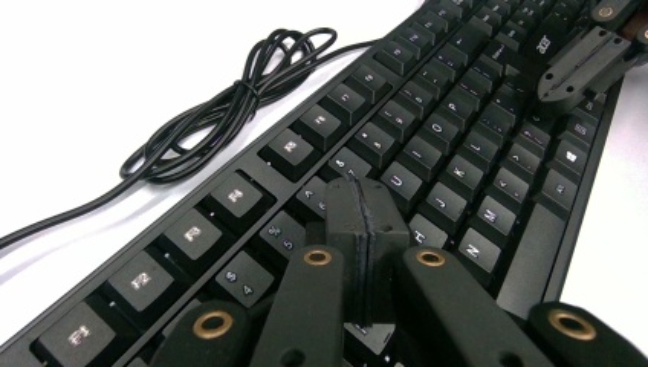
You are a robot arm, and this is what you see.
**So how far away from us is the point at 320,147 in this picture in cm? Tell me briefly.**
Roughly 14 centimeters.

**What depth does the camera see the point at 639,161 at in cm? Tell me briefly.**
About 19 centimeters.

**Of the point at 370,230 and the point at 364,87, which has the smaller depth? Tell me briefly.**
The point at 370,230, it seems.

**Compute the depth of the point at 300,100 in camera coordinates. Answer in cm. Tell me briefly.**
Depth: 17 centimeters.

**what is distance of the point at 89,184 to the camera
Answer in cm. Tell me briefly.**
Around 13 centimeters.

**How much distance separates the camera from the point at 378,29 in cm? Tell me briefly.**
It's 21 centimeters away.

**What is the distance between the point at 378,29 and the point at 300,100, measured point to point in cm? Tell me briefly.**
It's about 8 centimeters.

